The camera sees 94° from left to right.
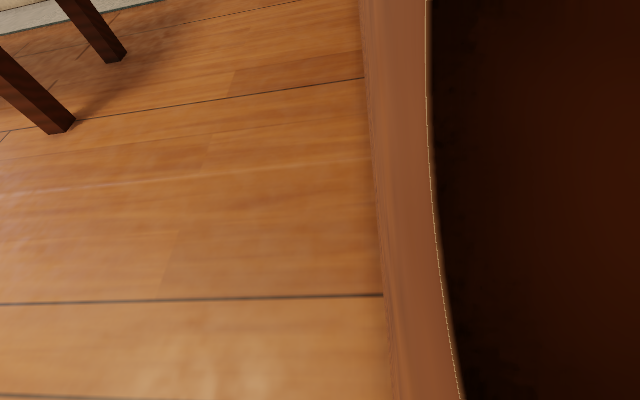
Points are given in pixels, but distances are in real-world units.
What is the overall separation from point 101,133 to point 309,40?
24.50 inches

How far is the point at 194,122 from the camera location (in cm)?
74.2

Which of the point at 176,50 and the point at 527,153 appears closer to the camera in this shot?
the point at 527,153

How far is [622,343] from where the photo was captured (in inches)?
2.71

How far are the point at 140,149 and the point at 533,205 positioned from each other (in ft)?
2.640

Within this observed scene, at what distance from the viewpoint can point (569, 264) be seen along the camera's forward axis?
0.086 metres

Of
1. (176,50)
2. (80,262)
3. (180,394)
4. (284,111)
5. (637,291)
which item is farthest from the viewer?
(176,50)

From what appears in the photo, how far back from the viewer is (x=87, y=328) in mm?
471

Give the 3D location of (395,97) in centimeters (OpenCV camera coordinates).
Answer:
(0.9, -1.2, 3.5)

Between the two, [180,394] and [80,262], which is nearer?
[180,394]

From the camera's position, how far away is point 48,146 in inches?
31.71

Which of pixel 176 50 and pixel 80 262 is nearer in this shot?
pixel 80 262

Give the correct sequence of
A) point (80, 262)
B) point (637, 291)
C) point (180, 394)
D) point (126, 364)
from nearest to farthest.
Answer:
point (637, 291) < point (180, 394) < point (126, 364) < point (80, 262)

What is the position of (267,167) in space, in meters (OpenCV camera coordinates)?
(-0.105, -0.065, 0.602)

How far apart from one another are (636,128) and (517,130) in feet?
0.164

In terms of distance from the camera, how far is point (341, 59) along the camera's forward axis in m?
0.781

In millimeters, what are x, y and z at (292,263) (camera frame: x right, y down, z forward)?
(-43, 99, 469)

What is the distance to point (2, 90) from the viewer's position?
2.372 ft

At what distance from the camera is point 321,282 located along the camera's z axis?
442mm

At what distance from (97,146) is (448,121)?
0.862 metres

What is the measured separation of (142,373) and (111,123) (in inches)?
26.67

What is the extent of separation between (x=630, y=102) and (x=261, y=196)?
1.734ft

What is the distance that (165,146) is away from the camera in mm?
707
